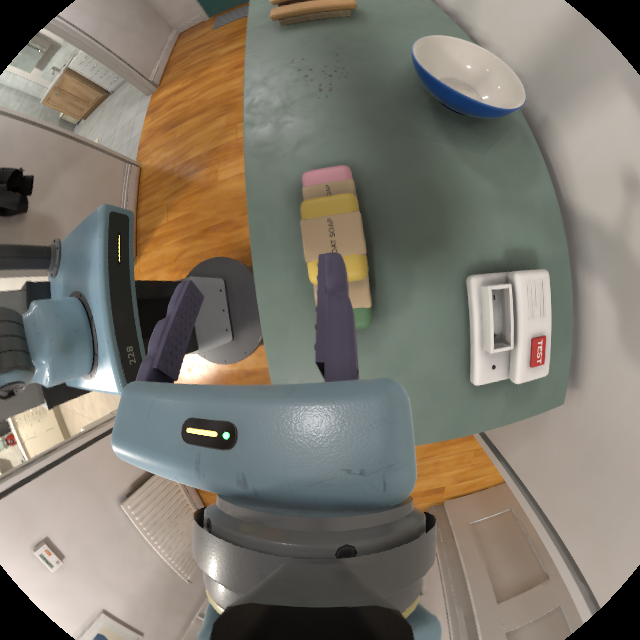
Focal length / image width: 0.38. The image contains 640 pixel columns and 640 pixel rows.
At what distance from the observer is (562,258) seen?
198mm

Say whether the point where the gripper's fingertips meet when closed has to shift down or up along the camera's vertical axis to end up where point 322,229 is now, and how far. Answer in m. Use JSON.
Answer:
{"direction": "up", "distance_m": 0.051}

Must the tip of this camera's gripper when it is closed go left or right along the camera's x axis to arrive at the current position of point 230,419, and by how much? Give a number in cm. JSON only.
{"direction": "left", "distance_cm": 2.4}

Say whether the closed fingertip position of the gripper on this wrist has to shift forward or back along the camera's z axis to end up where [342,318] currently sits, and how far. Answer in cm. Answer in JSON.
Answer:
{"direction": "back", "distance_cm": 3.1}

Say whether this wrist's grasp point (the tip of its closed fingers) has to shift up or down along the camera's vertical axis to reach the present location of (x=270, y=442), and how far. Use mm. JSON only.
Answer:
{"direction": "down", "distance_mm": 55}

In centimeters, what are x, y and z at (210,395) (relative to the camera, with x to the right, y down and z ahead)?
(-3.1, 2.2, 6.3)

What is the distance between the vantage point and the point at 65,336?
22.1 cm

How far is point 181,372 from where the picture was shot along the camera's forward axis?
49.65 inches

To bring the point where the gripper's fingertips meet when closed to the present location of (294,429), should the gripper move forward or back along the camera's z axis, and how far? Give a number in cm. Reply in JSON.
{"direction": "back", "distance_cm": 6.3}

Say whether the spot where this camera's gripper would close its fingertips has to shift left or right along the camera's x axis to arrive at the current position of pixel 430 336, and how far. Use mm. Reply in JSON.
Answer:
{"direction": "right", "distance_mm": 118}

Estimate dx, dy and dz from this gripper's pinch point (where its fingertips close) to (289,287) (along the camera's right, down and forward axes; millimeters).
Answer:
(-33, -9, 143)

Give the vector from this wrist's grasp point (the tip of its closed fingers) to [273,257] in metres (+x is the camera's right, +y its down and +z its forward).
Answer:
(-0.051, -0.043, 0.142)

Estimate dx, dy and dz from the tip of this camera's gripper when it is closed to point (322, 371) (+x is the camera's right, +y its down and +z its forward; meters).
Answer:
(0.001, 0.044, -0.032)

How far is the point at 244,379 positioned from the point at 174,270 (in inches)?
28.92

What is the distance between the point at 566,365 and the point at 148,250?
1810 mm

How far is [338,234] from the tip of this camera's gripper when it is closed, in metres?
0.09

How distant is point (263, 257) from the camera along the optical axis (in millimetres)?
260

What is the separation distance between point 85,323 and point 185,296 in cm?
34.2

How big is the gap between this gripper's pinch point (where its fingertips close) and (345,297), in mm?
32

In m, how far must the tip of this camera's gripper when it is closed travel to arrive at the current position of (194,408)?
0.08
